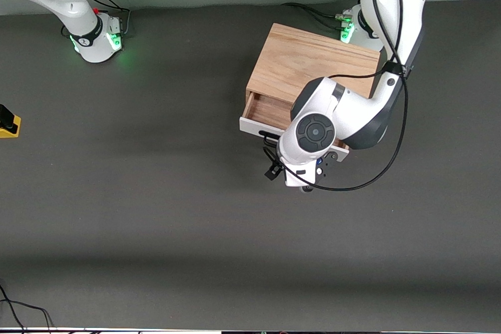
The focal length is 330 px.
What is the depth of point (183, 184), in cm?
108.5
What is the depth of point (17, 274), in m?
1.000
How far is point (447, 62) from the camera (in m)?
1.200
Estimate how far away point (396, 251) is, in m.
0.979
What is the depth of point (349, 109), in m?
0.605
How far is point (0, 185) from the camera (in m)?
1.109
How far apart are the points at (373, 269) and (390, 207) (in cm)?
19.9
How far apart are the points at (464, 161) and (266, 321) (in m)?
0.819
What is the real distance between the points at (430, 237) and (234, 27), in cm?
100.1
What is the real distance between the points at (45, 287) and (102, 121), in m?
0.563
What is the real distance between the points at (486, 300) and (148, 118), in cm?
117.6
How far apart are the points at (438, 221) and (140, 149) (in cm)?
98.6
